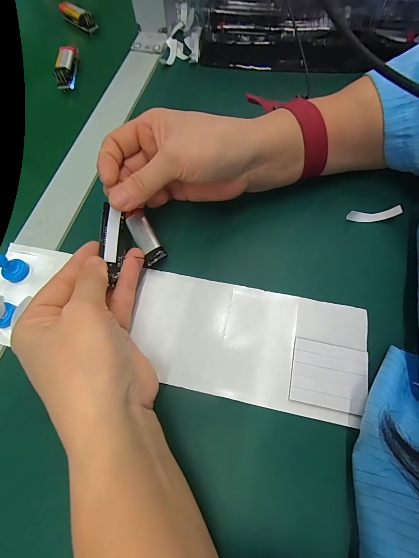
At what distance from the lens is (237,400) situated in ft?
0.600

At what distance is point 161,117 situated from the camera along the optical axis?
7.72 inches

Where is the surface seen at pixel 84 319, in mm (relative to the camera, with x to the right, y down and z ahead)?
(-63, 20, 140)

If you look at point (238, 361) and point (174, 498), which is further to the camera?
point (238, 361)

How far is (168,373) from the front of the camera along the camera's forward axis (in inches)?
7.45

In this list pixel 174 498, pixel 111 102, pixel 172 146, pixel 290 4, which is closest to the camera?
pixel 174 498

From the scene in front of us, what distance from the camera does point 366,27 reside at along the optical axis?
11.75 inches

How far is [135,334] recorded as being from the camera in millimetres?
198

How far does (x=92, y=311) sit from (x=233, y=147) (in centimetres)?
13.4

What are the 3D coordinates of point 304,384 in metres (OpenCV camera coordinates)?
(0.063, 0.070, 0.185)

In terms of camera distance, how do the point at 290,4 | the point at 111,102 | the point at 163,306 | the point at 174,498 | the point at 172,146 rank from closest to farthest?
the point at 174,498 → the point at 172,146 → the point at 163,306 → the point at 290,4 → the point at 111,102

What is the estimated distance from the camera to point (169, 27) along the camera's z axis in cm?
34.5

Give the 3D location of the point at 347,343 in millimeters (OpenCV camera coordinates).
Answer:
(96, 45, 194)

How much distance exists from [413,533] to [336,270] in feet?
0.528

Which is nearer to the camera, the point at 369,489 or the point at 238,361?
the point at 369,489

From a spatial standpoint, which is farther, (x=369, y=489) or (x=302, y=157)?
(x=302, y=157)

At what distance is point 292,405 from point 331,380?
31mm

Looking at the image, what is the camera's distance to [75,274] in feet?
0.611

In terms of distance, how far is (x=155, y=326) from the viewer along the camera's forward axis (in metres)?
0.201

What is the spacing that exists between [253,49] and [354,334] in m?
0.318

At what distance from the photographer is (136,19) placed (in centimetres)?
34.2

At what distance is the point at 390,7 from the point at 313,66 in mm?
79

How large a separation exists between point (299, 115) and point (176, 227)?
12.4 cm
